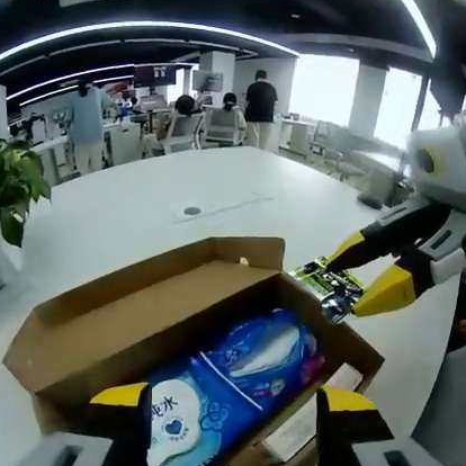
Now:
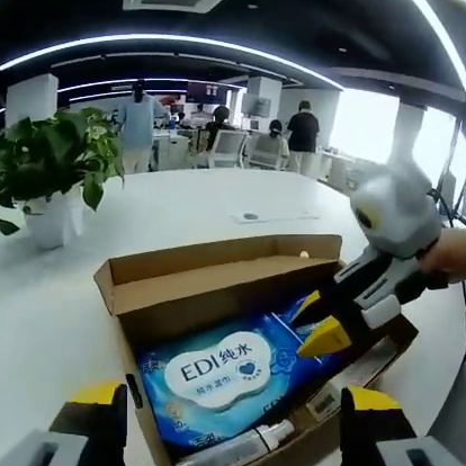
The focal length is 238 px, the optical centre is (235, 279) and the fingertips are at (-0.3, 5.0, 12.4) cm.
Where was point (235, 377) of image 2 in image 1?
[161, 438]
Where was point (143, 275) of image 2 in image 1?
[74, 313]
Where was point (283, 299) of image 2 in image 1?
[215, 332]
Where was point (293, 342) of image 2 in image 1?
[225, 389]
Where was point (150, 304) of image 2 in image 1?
[67, 374]
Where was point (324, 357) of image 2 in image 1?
[265, 400]
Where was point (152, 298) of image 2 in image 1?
[73, 363]
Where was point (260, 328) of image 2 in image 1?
[188, 373]
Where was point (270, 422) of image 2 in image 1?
out of view
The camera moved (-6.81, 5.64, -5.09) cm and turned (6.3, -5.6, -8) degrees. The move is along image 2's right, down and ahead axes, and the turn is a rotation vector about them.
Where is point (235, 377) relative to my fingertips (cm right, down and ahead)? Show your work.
Same point in image 1: (161, 438)
Lens distortion: too large to triangulate
Depth by eye ~ 20.9 cm
Right of the camera ~ 0.0 cm
Down from the camera ~ 9.2 cm
From the fingertips = (right, down, depth) - fingertips = (0.0, 9.2, 20.9) - (-0.3, 5.0, 12.4) = (0.3, 4.2, 8.5) cm
Is that point where the fingertips would close? no
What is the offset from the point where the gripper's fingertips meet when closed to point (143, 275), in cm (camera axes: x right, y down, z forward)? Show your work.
Same point in image 1: (74, 313)
Lens distortion: too large to triangulate
Depth by eye ~ 33.7 cm
Right of the camera ~ -13.7 cm
Down from the camera ~ -0.6 cm
From the fingertips = (right, down, depth) - fingertips = (-13.7, -0.6, 33.7) - (-0.3, 5.0, 12.4) = (-13.4, -5.6, 21.3) cm
Is that point where the fingertips would close? no
